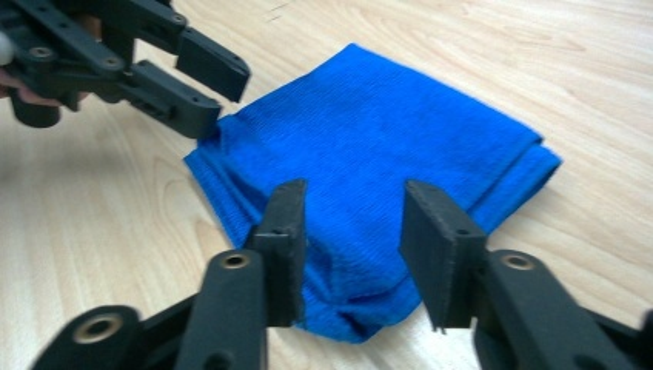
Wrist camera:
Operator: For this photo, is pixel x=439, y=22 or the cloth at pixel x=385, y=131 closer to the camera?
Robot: The cloth at pixel x=385, y=131, it seems.
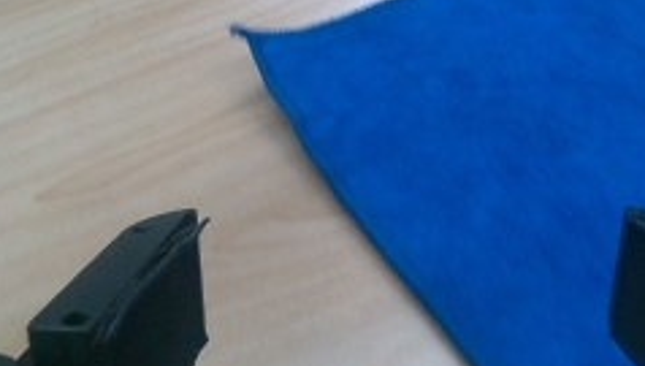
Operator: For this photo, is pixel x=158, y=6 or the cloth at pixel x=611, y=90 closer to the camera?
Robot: The cloth at pixel x=611, y=90, it seems.
